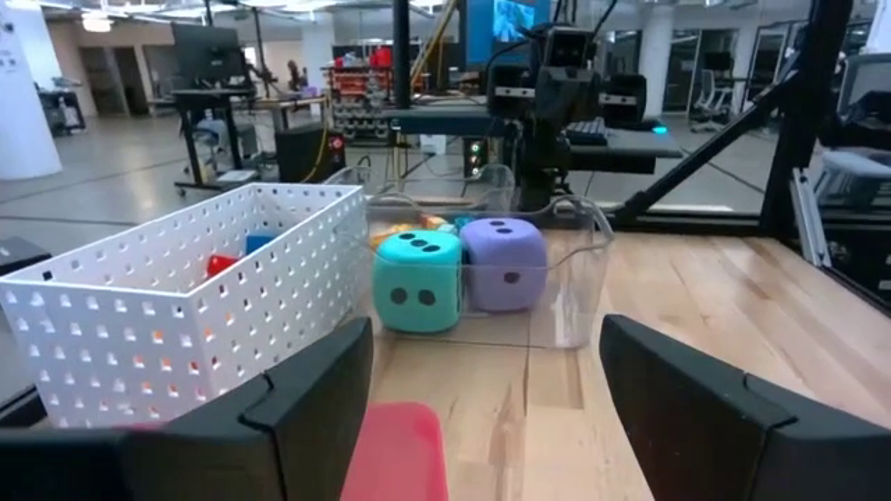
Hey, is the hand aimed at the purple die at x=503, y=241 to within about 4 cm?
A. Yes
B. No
B
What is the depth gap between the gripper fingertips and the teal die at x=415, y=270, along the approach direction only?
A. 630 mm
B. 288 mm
B
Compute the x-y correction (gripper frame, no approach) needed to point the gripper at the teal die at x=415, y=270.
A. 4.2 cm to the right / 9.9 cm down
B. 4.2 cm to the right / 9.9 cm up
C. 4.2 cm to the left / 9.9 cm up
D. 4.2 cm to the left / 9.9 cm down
D
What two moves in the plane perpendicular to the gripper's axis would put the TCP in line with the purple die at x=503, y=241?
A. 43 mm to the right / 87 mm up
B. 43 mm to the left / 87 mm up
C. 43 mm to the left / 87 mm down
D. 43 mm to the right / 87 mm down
D
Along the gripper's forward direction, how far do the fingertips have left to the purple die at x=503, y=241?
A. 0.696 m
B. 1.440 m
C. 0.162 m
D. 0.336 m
D
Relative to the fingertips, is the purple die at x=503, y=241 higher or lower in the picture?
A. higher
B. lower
A
